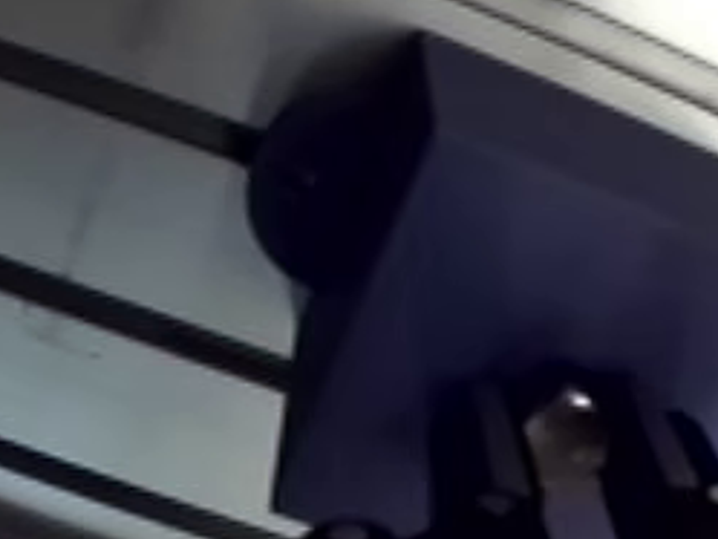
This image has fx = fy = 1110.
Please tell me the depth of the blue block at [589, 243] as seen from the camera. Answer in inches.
It's 6.5 inches away.
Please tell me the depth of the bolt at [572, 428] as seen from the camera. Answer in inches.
It's 6.7 inches away.
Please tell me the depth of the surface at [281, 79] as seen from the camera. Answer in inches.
It's 9.0 inches away.
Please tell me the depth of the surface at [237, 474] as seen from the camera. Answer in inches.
It's 10.6 inches away.
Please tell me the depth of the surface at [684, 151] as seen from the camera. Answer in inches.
It's 8.4 inches away.
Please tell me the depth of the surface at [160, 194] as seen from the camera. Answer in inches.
It's 9.5 inches away.
